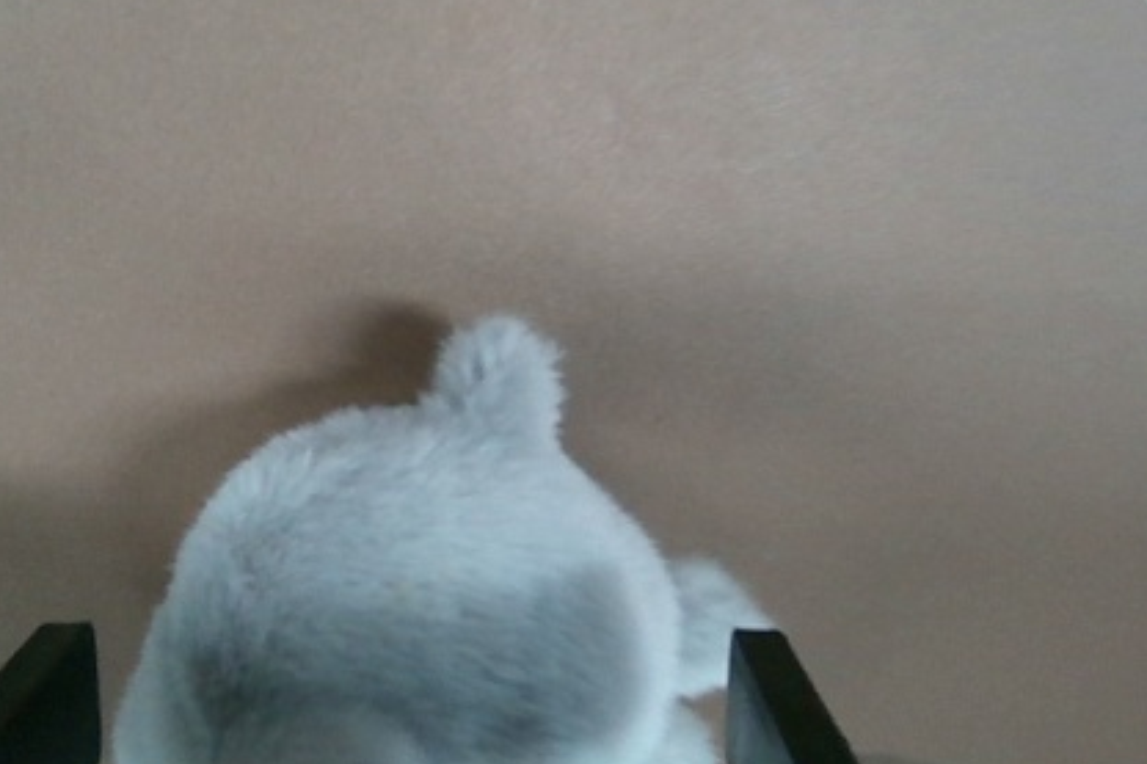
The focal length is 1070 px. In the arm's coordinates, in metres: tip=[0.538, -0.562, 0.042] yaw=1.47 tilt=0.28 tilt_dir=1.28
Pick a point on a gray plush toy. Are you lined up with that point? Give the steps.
Gray plush toy: at (406, 677)
Where the gripper would land: (413, 688)
Offset right in the image: about -0.005 m
Offset up in the image: about 0.013 m
Image right, in the arm's axes = (cos(yaw), sin(yaw)) = (cos(1.47), sin(1.47)) = (0.101, 0.995)
Image up, in the arm's axes = (-sin(yaw), cos(yaw)) = (-0.995, 0.101)
Move = offset right * image right + offset up * image up = -0.005 * (0.101, 0.995) + 0.013 * (-0.995, 0.101) = (-0.013, -0.004) m
Goal = tip + move = (0.538, -0.562) + (-0.013, -0.004) = (0.525, -0.566) m
Distance to move = sqrt((-0.013)^2 + (-0.004)^2) = 0.014 m
Lined up (within 0.02 m)? 0.014 < 0.02, so yes
